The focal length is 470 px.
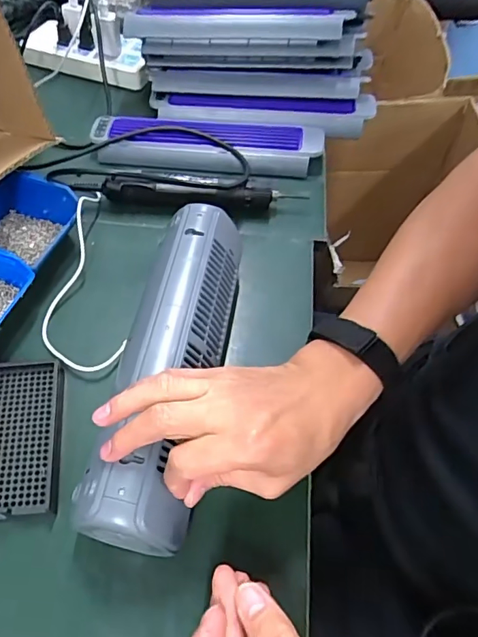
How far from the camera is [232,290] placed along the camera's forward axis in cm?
45.2

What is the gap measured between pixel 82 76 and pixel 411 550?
2.603 feet

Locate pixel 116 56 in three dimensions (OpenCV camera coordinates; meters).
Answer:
(-0.203, -0.420, 0.734)

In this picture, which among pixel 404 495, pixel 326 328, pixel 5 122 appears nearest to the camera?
pixel 326 328

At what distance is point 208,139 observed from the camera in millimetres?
624

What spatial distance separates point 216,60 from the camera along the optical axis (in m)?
0.661

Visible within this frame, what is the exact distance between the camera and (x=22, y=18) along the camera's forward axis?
842 mm

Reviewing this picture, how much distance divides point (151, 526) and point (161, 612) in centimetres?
8.7

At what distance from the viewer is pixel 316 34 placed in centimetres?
63.7

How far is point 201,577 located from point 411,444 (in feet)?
0.774

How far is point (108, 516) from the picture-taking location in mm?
291

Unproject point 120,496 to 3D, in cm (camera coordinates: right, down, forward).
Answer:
(-8.0, 11.8, 29.5)

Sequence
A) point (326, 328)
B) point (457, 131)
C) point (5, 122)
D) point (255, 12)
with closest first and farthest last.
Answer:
point (326, 328) → point (5, 122) → point (255, 12) → point (457, 131)

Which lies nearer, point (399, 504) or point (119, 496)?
point (119, 496)

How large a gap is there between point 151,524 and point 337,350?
0.574 ft

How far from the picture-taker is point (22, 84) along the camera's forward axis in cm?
47.5

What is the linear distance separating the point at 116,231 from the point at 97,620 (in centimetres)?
39.7

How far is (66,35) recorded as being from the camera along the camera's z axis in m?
0.727

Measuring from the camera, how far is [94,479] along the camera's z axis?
1.009 ft

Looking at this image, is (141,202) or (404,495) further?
(141,202)

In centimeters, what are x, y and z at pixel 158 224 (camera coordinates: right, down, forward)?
(-10.3, -11.2, 55.9)

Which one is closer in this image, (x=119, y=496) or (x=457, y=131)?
(x=119, y=496)

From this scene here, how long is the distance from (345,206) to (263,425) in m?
1.172
